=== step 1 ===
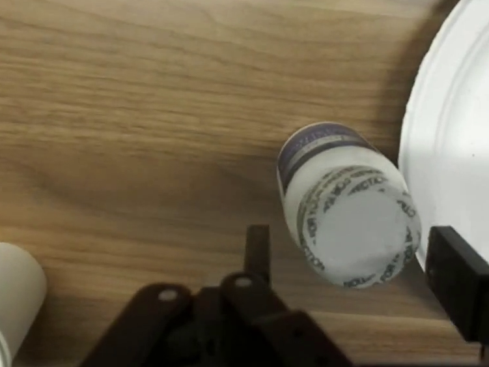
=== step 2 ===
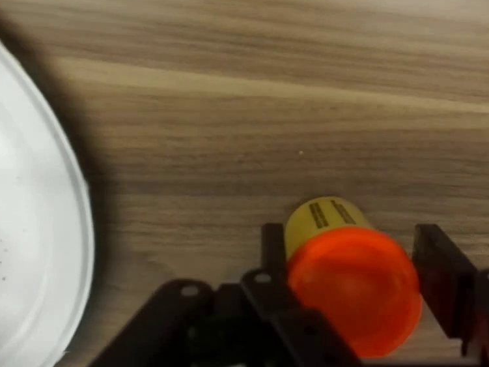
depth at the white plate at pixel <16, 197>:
21.4 cm
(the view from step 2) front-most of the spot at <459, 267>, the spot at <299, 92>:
the spot at <459, 267>
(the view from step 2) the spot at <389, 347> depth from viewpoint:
16.0 cm
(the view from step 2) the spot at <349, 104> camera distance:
19.9 cm
